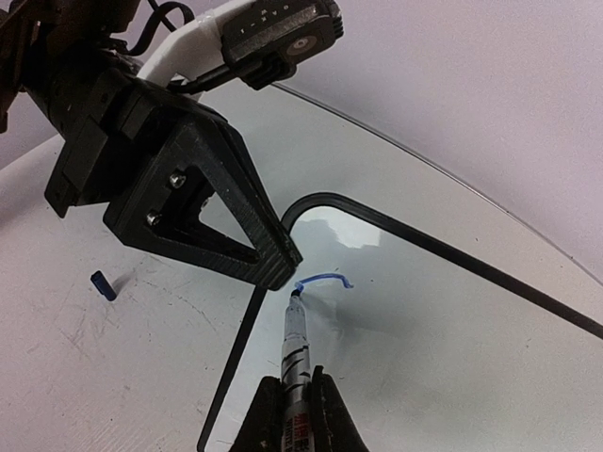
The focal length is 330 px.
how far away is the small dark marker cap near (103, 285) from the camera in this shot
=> Depth: 267 millimeters.
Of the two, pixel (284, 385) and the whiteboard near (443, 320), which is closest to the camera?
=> Pixel (284, 385), it seems.
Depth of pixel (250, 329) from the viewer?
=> Approximately 152 millimeters.
